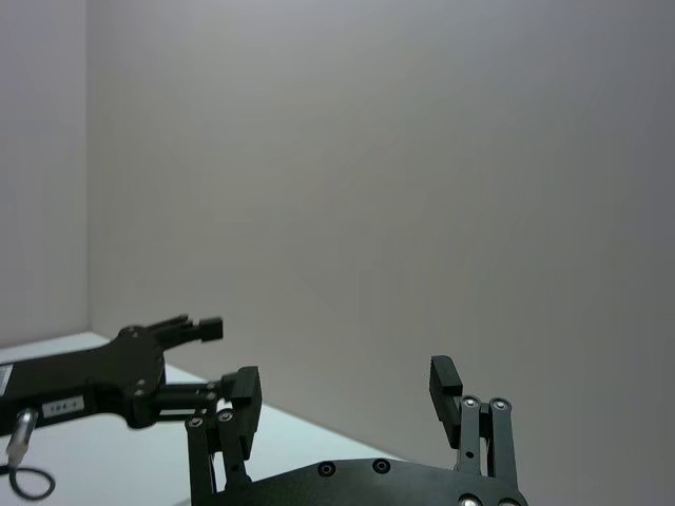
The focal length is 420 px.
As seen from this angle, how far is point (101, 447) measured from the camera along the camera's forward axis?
1.566 ft

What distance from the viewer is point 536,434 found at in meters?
0.40

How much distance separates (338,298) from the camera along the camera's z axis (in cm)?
50.9

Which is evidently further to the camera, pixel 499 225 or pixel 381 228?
pixel 381 228

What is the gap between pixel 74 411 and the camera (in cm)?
25.1

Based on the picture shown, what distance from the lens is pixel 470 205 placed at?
41.3cm

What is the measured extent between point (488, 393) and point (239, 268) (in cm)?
36.3

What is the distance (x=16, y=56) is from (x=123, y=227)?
0.32 m

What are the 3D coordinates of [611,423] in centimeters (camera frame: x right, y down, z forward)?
(24.3, 14.9, 36.1)

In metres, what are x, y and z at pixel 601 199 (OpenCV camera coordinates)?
(0.229, -0.046, 0.352)

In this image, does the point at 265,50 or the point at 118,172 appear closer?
the point at 265,50

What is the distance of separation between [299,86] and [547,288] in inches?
14.53

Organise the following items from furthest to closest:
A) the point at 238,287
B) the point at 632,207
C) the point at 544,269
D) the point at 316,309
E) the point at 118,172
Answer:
the point at 118,172 > the point at 238,287 > the point at 316,309 > the point at 544,269 > the point at 632,207

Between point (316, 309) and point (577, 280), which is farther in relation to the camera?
point (316, 309)

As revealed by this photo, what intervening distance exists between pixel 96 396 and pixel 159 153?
20.29 inches

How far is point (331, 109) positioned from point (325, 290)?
22.0cm

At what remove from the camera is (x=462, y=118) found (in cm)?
41.1

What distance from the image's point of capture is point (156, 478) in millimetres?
434

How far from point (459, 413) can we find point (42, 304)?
0.87 meters

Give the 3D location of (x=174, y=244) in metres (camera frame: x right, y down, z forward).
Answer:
(-0.261, -0.015, 0.676)

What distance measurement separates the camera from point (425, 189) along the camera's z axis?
43.8 centimetres

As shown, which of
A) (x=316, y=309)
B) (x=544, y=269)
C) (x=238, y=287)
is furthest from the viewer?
(x=238, y=287)

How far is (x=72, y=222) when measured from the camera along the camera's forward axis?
0.80 metres
